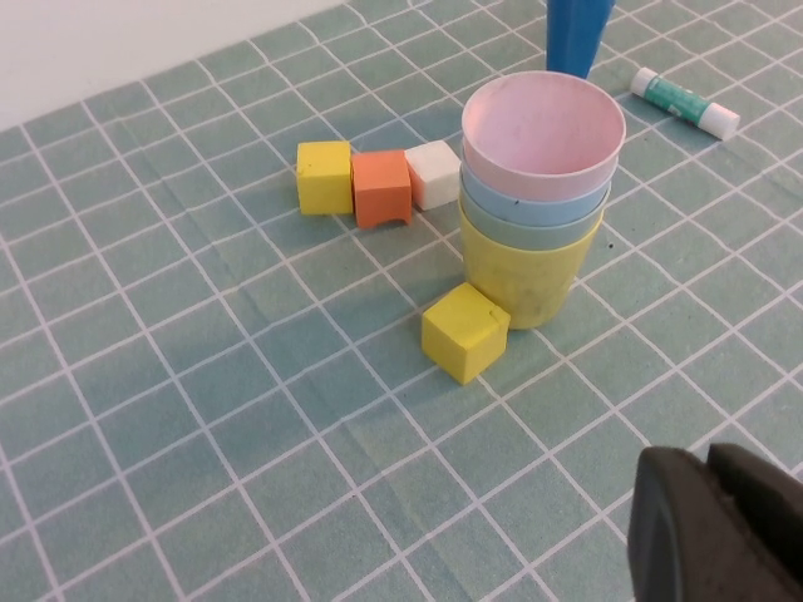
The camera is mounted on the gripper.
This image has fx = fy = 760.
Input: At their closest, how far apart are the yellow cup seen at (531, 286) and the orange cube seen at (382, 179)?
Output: 0.082 metres.
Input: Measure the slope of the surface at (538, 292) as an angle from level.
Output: 79 degrees.
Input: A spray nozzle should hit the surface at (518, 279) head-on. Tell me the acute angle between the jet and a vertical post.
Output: 81 degrees.
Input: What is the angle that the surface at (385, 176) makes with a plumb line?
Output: 89 degrees.
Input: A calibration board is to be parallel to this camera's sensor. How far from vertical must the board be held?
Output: 50 degrees.
